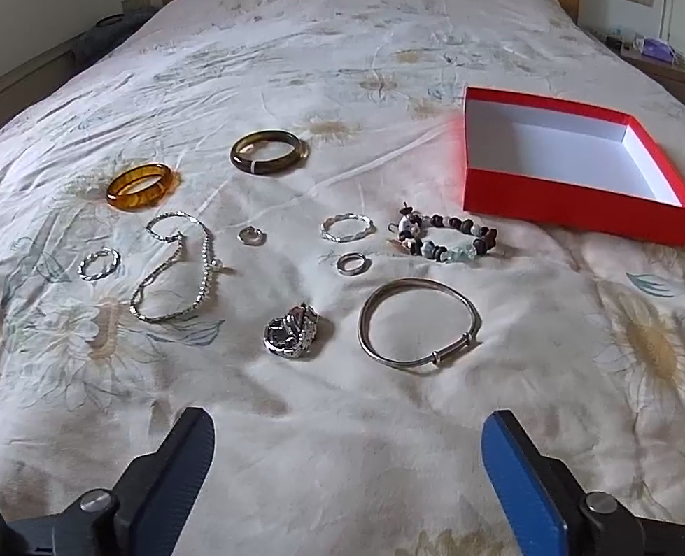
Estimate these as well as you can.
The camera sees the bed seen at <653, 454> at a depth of 17.0 centimetres.
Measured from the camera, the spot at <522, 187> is 29.3 centimetres away.
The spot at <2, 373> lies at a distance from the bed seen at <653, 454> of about 41.3 centimetres.
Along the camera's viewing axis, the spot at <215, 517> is 16.5 centimetres out.
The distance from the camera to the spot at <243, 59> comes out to 73.1 centimetres.
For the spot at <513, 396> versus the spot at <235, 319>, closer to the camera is the spot at <513, 396>.
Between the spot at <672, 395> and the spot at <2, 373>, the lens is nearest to the spot at <672, 395>.
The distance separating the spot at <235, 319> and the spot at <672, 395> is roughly 27.2 centimetres.
